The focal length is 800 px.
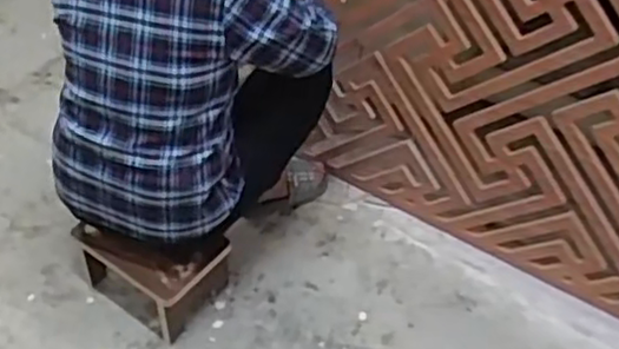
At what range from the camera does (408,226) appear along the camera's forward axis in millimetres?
1860

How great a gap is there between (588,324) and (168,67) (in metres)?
0.975

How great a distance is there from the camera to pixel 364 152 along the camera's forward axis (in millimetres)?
1928

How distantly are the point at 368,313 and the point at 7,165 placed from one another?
38.78 inches

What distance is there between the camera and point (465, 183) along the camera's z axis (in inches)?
70.42

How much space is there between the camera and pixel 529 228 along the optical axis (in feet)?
5.683

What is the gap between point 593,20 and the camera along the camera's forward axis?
1.430 metres

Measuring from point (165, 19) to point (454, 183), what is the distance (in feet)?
2.645

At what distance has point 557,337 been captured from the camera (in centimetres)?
166.2

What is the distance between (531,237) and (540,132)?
254 mm

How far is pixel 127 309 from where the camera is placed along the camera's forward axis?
65.73 inches

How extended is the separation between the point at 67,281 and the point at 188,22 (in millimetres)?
721

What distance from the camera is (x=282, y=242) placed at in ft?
6.006

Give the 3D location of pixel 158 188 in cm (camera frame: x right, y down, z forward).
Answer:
(-27.1, 2.4, 140.9)

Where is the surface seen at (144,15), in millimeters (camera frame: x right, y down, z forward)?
(-272, -261, 1286)

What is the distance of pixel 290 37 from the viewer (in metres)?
1.383

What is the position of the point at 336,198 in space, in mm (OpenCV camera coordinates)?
(56, 54, 1906)

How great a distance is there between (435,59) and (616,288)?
0.564 meters
